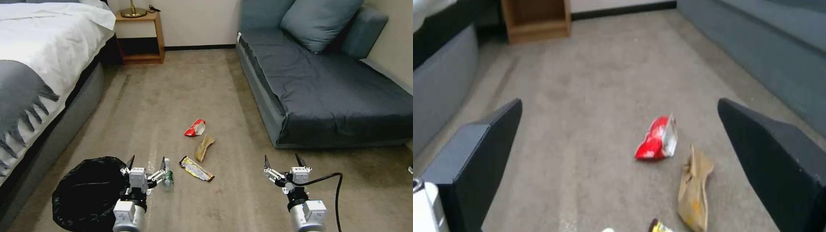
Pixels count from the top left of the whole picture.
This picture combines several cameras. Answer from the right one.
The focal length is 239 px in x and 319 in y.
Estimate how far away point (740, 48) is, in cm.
103.4
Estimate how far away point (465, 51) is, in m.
1.101
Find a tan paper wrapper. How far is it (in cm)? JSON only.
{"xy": [694, 190], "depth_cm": 52.8}
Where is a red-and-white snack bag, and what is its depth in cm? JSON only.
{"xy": [656, 139], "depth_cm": 68.0}
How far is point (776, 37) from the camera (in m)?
0.793
